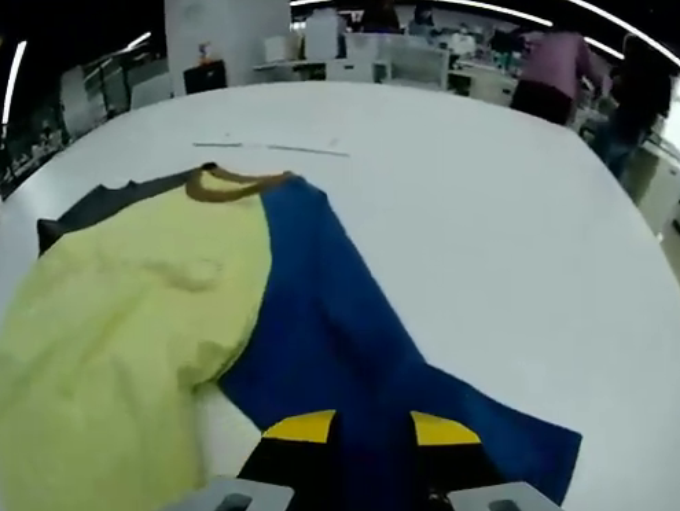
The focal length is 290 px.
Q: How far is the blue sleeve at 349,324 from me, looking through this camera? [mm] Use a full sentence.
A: In camera coordinates, the blue sleeve at 349,324 has a depth of 152 millimetres.
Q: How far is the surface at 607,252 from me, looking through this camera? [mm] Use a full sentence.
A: In camera coordinates, the surface at 607,252 has a depth of 207 millimetres.
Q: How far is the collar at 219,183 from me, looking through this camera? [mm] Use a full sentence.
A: In camera coordinates, the collar at 219,183 has a depth of 293 millimetres.
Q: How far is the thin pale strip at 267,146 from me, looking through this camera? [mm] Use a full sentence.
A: In camera coordinates, the thin pale strip at 267,146 has a depth of 380 millimetres.
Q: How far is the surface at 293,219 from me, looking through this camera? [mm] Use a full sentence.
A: In camera coordinates, the surface at 293,219 has a depth of 230 millimetres.
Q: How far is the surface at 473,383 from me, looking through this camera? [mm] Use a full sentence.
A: In camera coordinates, the surface at 473,383 has a depth of 131 millimetres.
